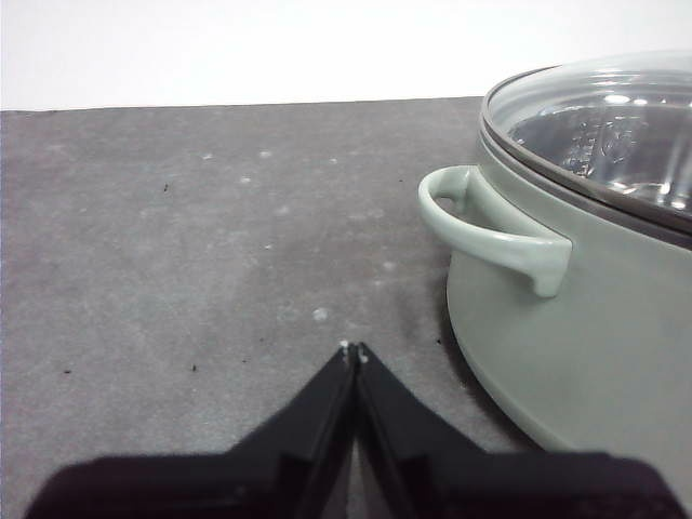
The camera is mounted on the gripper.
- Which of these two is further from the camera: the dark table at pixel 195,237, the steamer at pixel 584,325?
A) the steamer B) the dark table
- B) the dark table
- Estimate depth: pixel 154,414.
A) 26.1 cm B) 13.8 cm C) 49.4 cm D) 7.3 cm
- A) 26.1 cm
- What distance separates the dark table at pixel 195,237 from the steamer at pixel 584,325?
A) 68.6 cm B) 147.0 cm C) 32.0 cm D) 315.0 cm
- C) 32.0 cm
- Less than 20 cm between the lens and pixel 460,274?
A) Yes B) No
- B) No
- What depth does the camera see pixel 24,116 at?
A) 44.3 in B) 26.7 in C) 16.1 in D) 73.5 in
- B) 26.7 in
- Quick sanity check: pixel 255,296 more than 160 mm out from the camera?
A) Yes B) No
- A) Yes
